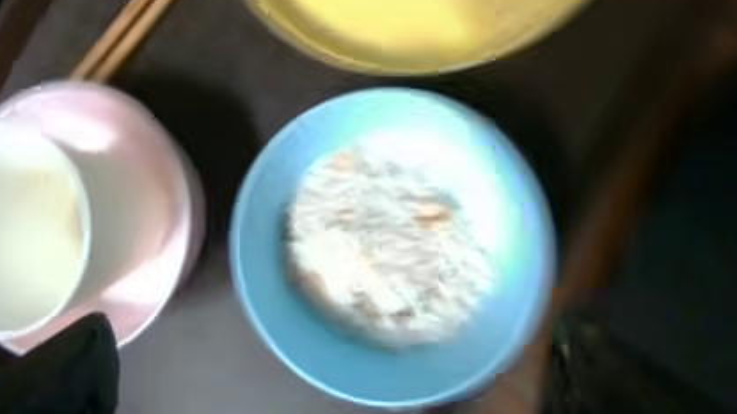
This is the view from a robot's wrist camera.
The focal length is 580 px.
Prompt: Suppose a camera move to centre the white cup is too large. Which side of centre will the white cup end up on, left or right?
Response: Right

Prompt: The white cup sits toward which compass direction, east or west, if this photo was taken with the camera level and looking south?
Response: East

